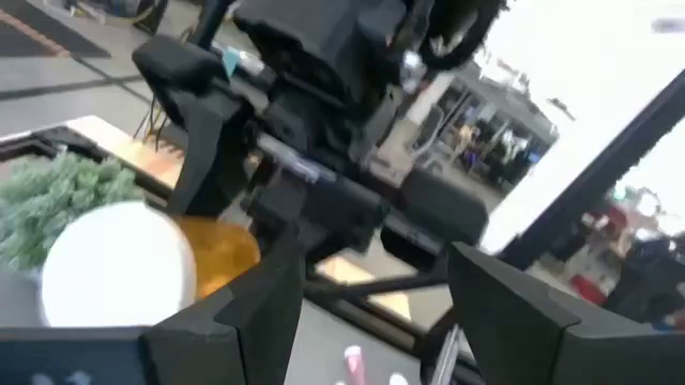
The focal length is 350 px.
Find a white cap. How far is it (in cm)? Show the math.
Location: (120, 263)
Opposite edges: (45, 264), (194, 264)
Size in the image = 194 - 45 = 149 px
Physical size ≈ 4.2 cm
Depth = focal length * physical size / size in the image = 350 * 4.2 / 149 = 9.9 cm
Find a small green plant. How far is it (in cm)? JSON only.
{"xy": [56, 188], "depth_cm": 33.1}
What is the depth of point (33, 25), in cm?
255.9
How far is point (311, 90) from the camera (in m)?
0.155
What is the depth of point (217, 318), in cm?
6.1
